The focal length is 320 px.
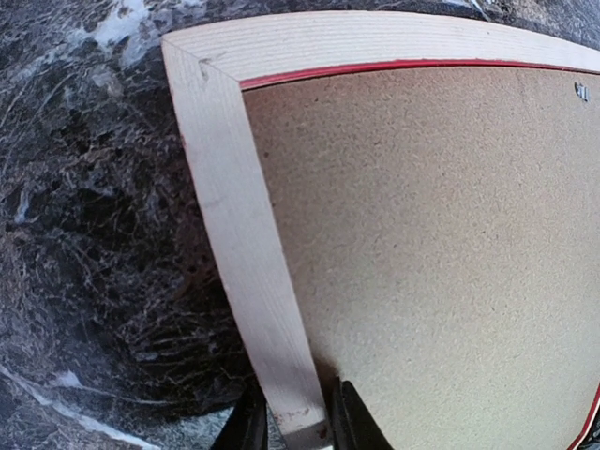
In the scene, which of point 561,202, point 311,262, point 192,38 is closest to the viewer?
point 192,38

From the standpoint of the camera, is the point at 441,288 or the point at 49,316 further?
the point at 441,288

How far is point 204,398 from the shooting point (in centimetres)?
9.3

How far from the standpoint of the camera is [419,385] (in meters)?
0.11

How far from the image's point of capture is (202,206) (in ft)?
0.24

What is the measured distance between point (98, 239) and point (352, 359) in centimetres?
8.4

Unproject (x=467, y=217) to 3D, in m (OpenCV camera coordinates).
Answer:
(0.062, -0.003, 0.103)

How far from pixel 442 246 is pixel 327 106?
0.195 feet

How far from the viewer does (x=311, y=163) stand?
0.09 m

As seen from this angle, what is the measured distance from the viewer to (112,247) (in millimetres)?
79

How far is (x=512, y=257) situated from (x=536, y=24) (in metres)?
0.14

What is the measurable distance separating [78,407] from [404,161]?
0.13 meters

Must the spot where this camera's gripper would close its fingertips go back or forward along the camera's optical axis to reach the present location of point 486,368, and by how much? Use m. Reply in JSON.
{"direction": "forward", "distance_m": 0.024}

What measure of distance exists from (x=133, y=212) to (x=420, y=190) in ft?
0.28

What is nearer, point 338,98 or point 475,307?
point 338,98

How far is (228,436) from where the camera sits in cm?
6.2

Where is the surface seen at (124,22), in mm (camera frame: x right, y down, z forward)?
(-49, -59, 71)

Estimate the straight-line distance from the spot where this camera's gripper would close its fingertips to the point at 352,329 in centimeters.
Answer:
2.8

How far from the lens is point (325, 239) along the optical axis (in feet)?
0.29

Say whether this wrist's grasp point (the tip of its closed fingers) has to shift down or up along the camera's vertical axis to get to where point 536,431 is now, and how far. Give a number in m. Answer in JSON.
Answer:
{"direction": "down", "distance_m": 0.093}

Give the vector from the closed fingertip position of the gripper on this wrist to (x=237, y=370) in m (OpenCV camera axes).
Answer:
(-0.020, -0.008, 0.003)

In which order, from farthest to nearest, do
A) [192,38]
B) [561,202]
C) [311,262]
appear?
[561,202] > [311,262] > [192,38]

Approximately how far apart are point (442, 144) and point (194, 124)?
0.08 meters

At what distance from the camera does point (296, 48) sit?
7.4 cm

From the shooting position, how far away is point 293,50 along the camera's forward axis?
0.07 m

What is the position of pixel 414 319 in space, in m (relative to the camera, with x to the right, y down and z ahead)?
(0.042, 0.032, 0.101)

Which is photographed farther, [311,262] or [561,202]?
[561,202]
